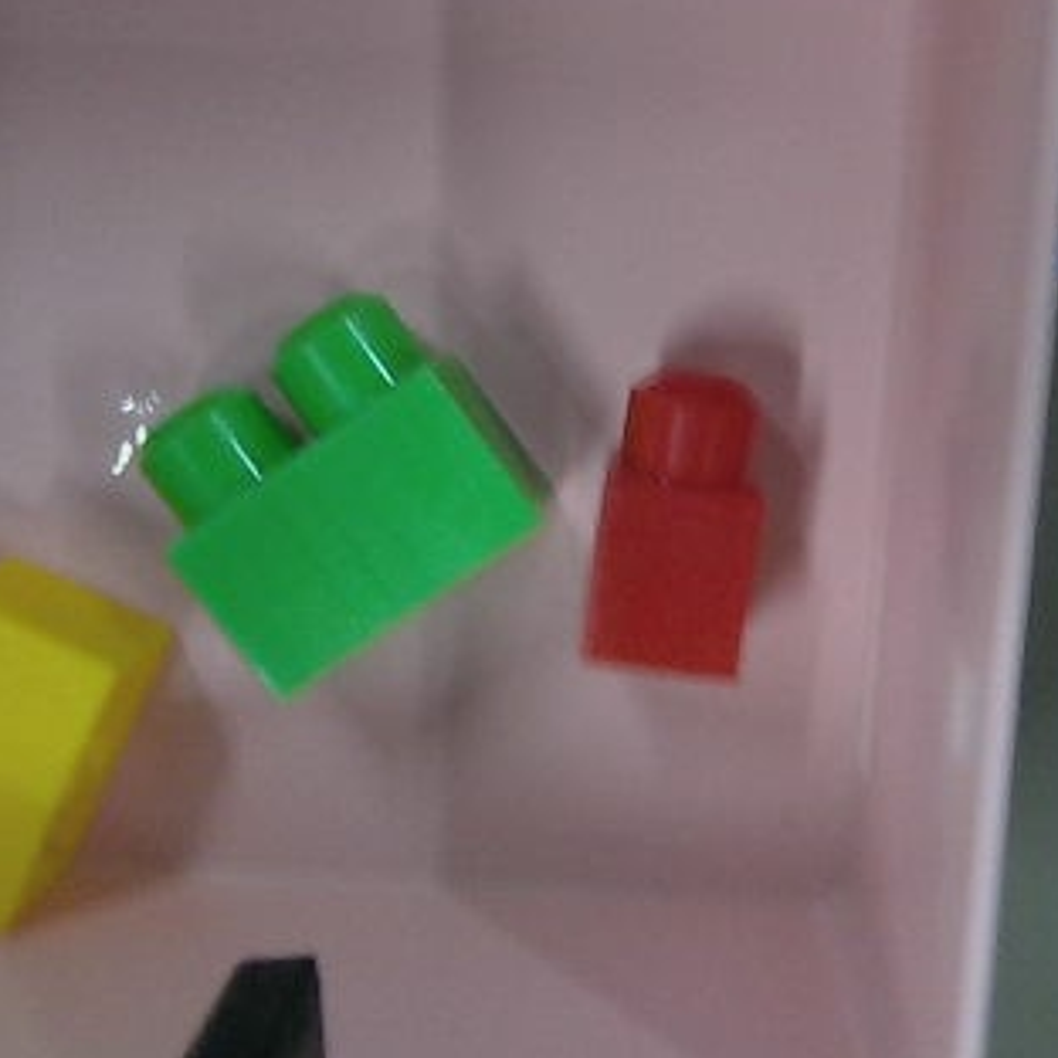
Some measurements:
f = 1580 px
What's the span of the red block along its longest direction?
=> It measures roughly 2.4 inches.
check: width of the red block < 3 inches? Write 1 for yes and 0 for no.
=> 1
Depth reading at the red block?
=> 12.0 inches, roughly.
